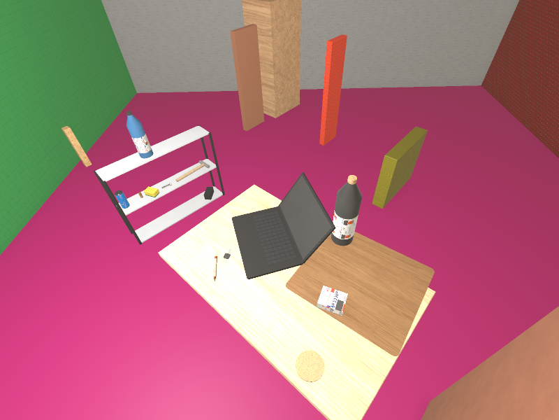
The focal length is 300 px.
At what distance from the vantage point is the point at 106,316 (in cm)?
187.7

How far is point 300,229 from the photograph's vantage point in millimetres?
1165

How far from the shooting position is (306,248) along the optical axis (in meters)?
1.109

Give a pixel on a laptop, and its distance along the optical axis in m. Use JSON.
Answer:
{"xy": [283, 232], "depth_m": 1.219}

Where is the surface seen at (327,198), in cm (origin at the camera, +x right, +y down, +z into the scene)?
(41.5, -10.0, 256.4)

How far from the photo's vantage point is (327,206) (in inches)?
98.34

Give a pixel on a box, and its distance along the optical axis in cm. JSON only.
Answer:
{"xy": [332, 300], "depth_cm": 98.3}

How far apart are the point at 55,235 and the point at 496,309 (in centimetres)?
320.7

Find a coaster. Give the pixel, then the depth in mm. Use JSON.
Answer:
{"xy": [309, 366], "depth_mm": 867}

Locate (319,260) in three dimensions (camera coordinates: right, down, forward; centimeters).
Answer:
(15.4, 19.1, 113.2)

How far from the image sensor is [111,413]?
1.508 meters

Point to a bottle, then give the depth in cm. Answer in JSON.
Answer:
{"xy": [346, 212], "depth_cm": 104.1}

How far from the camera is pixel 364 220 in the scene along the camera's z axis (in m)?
2.367

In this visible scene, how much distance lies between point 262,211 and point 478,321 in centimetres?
150.4

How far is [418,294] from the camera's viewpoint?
101.8 centimetres

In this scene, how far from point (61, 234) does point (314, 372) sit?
7.921ft

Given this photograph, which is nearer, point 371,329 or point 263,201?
point 371,329

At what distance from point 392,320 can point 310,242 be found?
14.62 inches

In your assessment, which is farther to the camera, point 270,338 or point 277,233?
point 277,233

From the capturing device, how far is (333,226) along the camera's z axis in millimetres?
1019

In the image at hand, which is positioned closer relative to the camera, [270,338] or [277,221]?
[270,338]
